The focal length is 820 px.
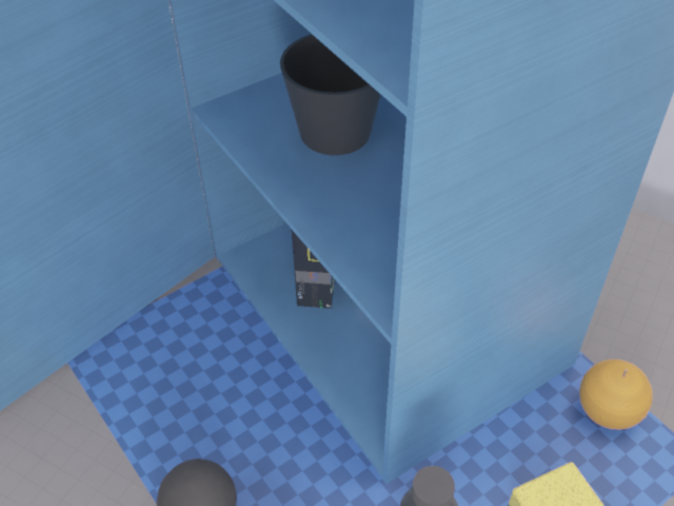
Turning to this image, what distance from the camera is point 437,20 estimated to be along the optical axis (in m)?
0.389

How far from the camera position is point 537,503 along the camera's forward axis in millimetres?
686

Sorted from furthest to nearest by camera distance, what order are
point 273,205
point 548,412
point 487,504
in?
point 548,412 > point 487,504 > point 273,205

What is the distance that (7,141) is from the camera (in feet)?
2.075

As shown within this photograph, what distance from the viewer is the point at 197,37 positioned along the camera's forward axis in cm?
71.3

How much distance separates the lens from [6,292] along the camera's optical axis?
28.03 inches

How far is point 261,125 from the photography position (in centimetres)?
74.0

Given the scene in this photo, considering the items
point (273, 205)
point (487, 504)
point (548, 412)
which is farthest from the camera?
point (548, 412)

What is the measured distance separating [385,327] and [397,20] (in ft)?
0.712

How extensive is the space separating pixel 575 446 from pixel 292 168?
1.198 ft

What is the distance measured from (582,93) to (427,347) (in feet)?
0.700

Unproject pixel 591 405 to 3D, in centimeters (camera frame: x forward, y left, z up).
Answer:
(74.4, -23.1, -13.8)

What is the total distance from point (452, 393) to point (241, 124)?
302 mm

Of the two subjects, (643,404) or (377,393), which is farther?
(377,393)

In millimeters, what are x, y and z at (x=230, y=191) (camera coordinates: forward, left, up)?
(857, 112, 65)

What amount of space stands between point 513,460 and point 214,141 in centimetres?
41.3

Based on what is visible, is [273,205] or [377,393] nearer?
[273,205]

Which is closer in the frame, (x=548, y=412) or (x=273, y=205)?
(x=273, y=205)

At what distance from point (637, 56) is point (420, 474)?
1.048ft

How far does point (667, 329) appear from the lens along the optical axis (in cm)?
84.5

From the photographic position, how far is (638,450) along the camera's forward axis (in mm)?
753

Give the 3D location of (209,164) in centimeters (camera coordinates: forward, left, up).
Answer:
(81.7, 12.8, 8.8)

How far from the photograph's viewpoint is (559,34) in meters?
0.451
